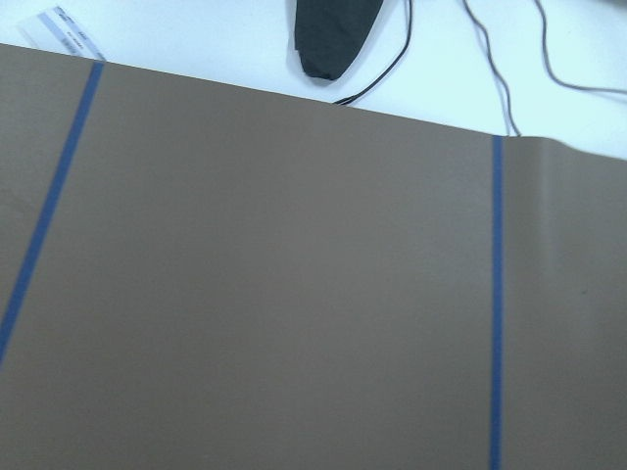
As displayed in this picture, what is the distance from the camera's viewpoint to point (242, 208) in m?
0.406

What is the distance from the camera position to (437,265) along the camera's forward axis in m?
0.419

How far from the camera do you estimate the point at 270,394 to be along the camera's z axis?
0.364 meters

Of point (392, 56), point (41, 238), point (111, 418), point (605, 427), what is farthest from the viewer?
point (392, 56)

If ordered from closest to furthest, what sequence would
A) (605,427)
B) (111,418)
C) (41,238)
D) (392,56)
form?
1. (111,418)
2. (41,238)
3. (605,427)
4. (392,56)

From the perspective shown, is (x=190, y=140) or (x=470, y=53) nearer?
(x=190, y=140)

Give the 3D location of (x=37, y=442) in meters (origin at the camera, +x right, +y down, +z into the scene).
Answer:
(-0.201, 0.149, 0.329)

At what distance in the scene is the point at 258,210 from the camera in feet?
1.339

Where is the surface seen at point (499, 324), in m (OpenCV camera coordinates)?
(0.168, 0.079, 0.411)

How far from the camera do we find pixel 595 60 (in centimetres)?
66.4

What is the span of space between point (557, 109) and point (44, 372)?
67.3cm

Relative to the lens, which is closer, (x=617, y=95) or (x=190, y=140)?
(x=190, y=140)

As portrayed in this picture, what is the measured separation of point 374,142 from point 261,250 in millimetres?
156

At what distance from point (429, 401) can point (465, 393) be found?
0.111 ft

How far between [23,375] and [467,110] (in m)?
0.570

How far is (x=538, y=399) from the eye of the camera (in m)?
0.397

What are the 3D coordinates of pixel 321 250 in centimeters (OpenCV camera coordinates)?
(0.7, 1.2, 40.6)

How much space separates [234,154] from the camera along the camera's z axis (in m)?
0.420

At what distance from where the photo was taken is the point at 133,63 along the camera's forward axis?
544 mm

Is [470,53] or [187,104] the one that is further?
[470,53]

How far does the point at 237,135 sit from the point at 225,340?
188mm

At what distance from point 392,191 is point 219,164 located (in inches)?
6.43

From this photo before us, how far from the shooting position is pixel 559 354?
41.2cm
